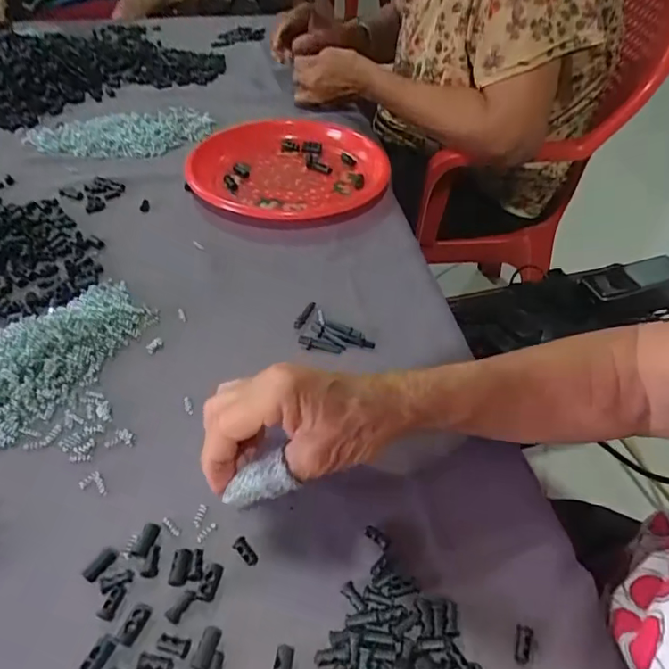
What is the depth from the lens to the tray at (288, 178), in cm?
61.1
